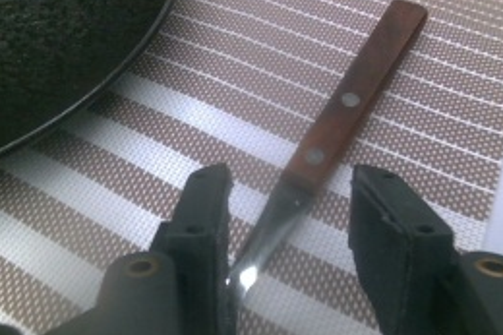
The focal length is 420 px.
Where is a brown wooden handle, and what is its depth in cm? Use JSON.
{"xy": [331, 132], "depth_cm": 14.2}
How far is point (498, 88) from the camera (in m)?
0.157
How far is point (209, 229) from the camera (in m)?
0.073
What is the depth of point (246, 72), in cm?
16.2
